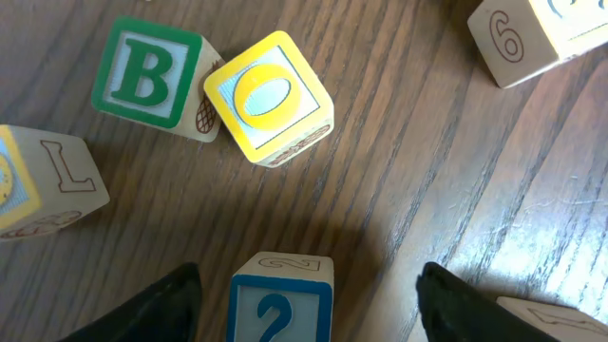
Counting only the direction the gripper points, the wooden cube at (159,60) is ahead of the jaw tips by 2.6 cm.
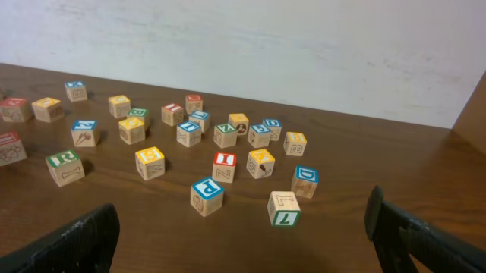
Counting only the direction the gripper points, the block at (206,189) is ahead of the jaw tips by 16.7 cm.
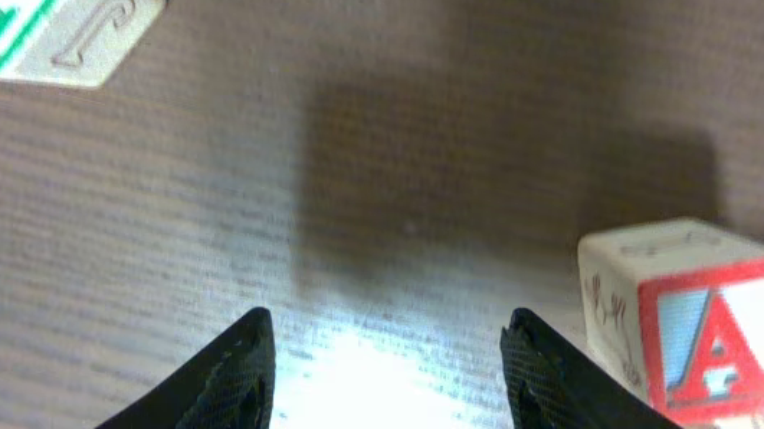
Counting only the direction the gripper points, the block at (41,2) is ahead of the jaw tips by 1.6 cm.
